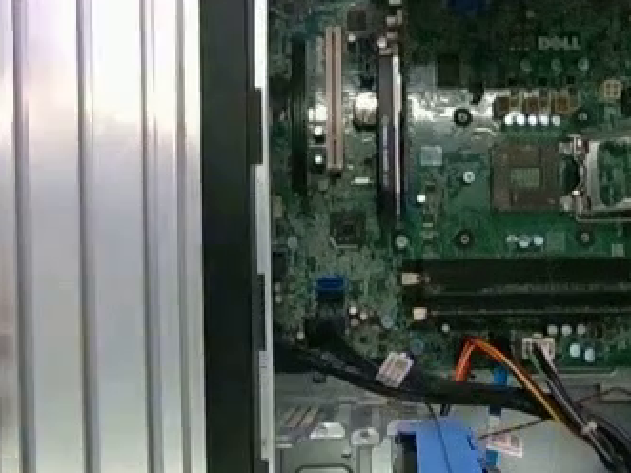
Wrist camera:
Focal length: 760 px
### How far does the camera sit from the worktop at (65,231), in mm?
502 mm.

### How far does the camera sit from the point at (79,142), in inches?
20.0 in.

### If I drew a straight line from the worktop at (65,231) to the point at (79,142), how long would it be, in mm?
58 mm.

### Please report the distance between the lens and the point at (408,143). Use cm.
46.5 cm.

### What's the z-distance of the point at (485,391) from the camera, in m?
0.397 m.

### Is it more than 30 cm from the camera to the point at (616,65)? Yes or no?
Yes.

